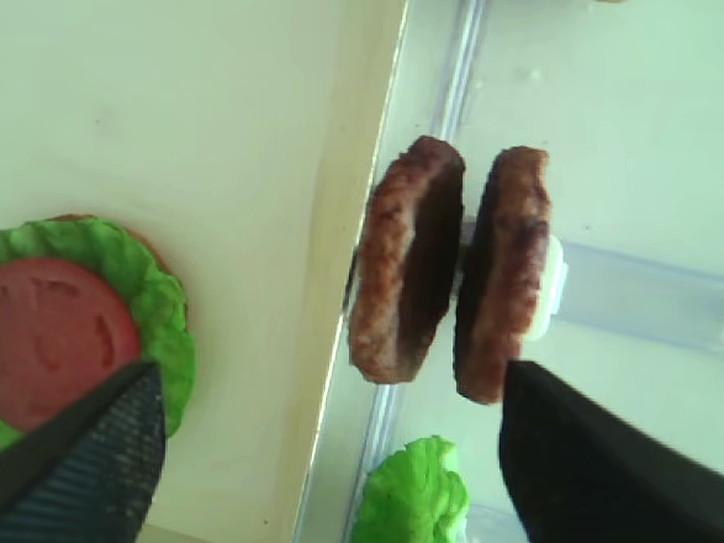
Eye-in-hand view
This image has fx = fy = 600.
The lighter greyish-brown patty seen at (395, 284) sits 0.067 metres from the gripper's fingertips.
